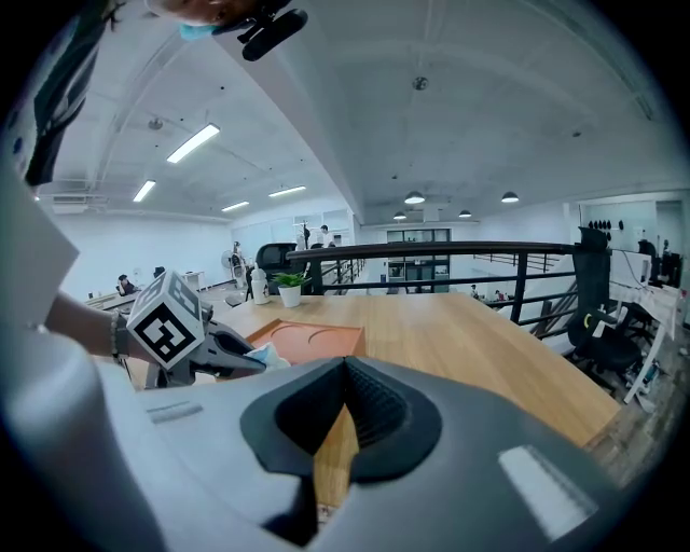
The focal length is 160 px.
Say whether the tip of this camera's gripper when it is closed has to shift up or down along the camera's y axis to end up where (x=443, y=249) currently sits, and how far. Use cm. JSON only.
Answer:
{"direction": "up", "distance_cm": 20.3}

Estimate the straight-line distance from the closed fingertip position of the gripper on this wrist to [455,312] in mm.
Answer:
639

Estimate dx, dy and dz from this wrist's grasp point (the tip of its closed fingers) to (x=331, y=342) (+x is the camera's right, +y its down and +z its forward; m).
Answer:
(-0.020, 0.086, 0.216)

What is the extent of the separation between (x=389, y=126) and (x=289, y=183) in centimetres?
372.0

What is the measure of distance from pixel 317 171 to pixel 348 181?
2.442 m

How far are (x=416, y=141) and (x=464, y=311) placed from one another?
418.4 cm

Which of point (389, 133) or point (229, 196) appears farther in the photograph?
point (229, 196)

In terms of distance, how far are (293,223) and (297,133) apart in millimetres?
3011

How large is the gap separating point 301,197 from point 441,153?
4606 mm

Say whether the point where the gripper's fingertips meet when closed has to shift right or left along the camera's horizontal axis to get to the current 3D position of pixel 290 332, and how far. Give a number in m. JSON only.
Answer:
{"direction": "left", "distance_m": 0.123}

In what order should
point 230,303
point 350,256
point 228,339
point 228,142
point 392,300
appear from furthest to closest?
point 228,142
point 230,303
point 350,256
point 392,300
point 228,339

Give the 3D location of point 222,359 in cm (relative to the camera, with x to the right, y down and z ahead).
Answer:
(-16.8, 11.6, 17.8)

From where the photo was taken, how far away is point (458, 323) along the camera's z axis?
18.30 inches

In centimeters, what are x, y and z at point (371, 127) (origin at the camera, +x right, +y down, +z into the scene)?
(54.9, -301.3, 262.5)

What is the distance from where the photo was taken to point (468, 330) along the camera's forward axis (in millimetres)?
417

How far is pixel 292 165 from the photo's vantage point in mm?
4067

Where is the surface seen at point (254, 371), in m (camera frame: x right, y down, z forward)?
(-0.139, 0.149, 0.212)

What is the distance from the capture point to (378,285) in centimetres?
100.3

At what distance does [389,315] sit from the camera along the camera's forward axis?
599 mm

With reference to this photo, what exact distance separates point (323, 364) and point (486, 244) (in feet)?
3.827

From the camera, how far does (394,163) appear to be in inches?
154.25

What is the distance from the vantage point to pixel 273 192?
508.5 cm

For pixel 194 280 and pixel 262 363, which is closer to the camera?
pixel 262 363

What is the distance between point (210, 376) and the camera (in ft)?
0.916

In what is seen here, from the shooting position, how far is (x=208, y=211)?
16.341 feet

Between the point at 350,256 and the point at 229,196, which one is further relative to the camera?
the point at 229,196

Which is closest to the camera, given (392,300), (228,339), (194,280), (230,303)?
(228,339)
